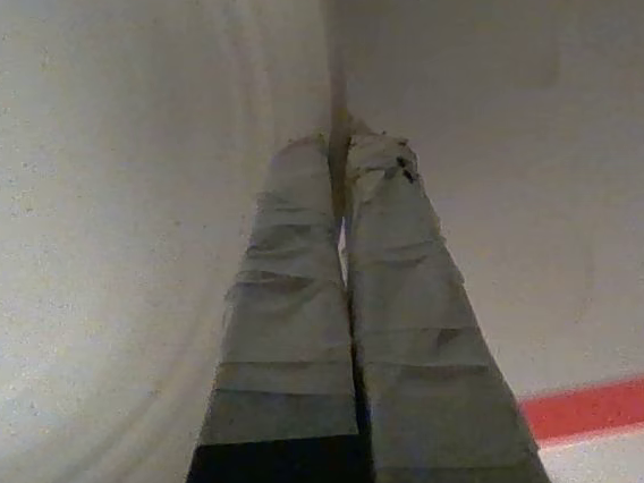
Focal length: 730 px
Depth estimate for pixel <641, 386>, please. Use inches.
The depth of pixel <641, 386> is 6.2 inches.
So how far away from us is pixel <587, 210> in this picture, in inches?
Looking through the camera, pixel <587, 210> is about 6.3 inches away.
Compute the norm of the vector from pixel <641, 386> to pixel <71, 30>. Use inches.
The vector from pixel <641, 386> to pixel <71, 30> has a length of 5.6 inches.
Please compute the straight-line distance between pixel <17, 262> and pixel <587, 210>. Use inches.
As the crow flies, pixel <17, 262> to pixel <587, 210> is 4.9 inches.
Estimate, in the real 3D scene, the distance from pixel <579, 56> to pixel <65, 84>. Use inches.
A straight line from pixel <579, 56> to pixel <65, 84> would be 4.4 inches long.
Give me the depth of pixel <121, 479>. Use inches.
The camera is separated from pixel <121, 479> by 6.1 inches.
Quick one: depth of pixel <71, 30>, in inches?
The z-distance from the camera to pixel <71, 30> is 6.0 inches.
